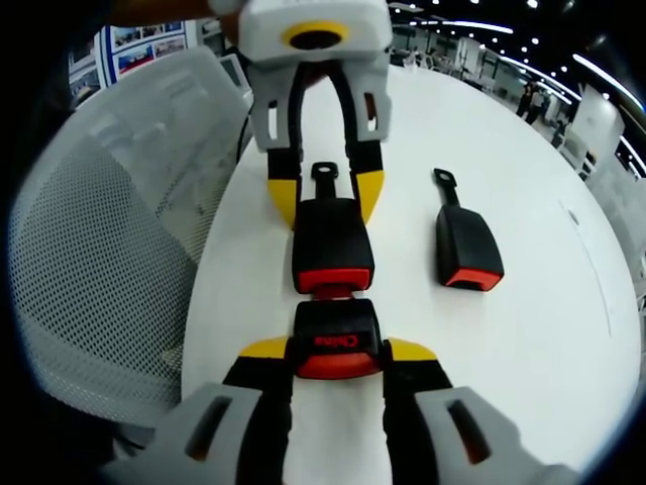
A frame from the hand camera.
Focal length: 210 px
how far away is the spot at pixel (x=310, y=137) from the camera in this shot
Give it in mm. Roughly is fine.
269
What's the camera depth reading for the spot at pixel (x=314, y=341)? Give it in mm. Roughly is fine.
104
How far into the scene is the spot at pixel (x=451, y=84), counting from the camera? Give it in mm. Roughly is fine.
750
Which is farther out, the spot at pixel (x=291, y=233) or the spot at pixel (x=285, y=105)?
spot at pixel (x=291, y=233)
